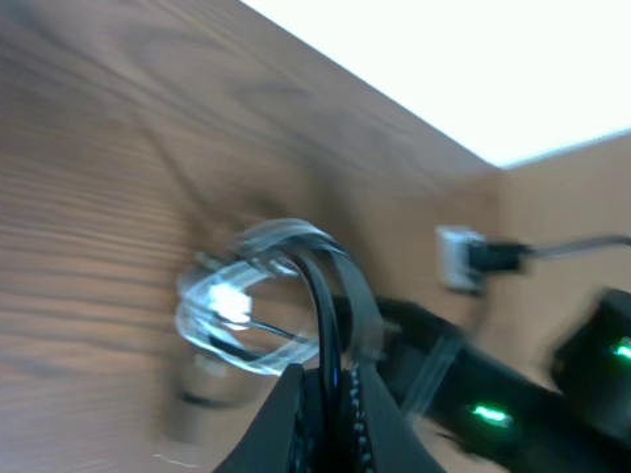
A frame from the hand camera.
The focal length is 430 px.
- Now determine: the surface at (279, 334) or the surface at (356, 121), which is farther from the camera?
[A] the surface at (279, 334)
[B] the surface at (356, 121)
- B
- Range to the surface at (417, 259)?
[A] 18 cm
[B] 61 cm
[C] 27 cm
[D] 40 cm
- B
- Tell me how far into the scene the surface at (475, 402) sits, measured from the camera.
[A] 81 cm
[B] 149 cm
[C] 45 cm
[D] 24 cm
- D
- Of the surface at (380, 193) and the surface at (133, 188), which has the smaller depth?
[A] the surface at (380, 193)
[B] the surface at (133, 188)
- B
